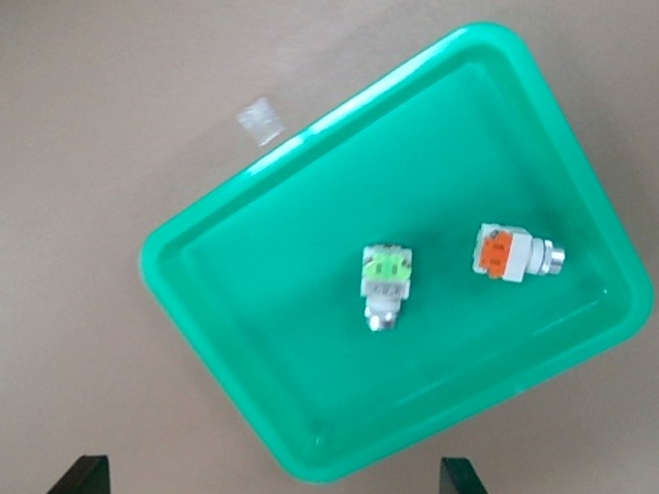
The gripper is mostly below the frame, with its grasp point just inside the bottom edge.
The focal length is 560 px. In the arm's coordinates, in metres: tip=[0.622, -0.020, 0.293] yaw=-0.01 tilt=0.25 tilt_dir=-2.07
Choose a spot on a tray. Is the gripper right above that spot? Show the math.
Tray: at (207, 338)
Where the gripper would land: (344, 223)
Gap right in the image: about -0.110 m
Gap up in the image: about -0.091 m
Image right, in the arm's axes = (cos(yaw), sin(yaw)) = (cos(-0.01), sin(-0.01)) = (1.000, -0.010)
Image up, in the arm's axes = (-sin(yaw), cos(yaw)) = (0.010, 1.000)
Move = gap right * image right + gap up * image up = -0.110 * (1.000, -0.010) + (-0.091) * (0.010, 1.000) = (-0.111, -0.090) m
New position = tip + move = (0.622, -0.020) + (-0.111, -0.090) = (0.511, -0.110) m
Length of the move = sqrt((-0.111)^2 + (-0.090)^2) = 0.143 m
Lined up (within 0.02 m)? 0.143 >= 0.02, so no
